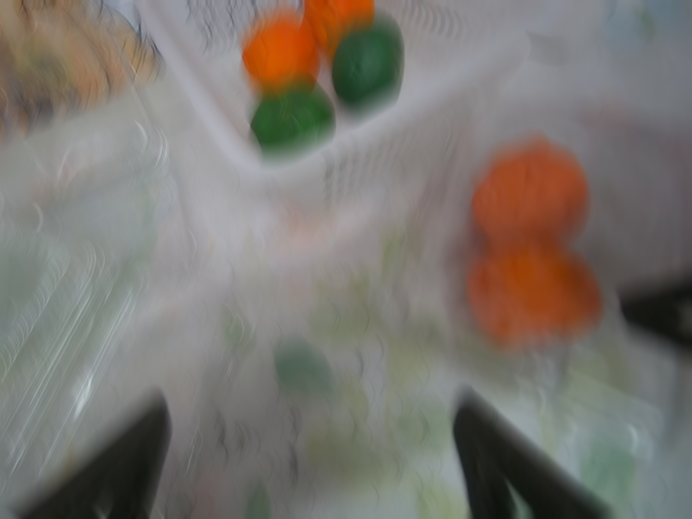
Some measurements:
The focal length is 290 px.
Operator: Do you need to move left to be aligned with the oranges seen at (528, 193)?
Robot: no
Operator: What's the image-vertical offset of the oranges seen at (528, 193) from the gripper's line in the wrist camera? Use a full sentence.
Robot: The gripper's vertical error to the oranges seen at (528, 193), expressed in its own frame, is 3.6 cm up.
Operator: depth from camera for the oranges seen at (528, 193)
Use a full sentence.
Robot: The camera's distance to the oranges seen at (528, 193) comes out to 18.2 cm.
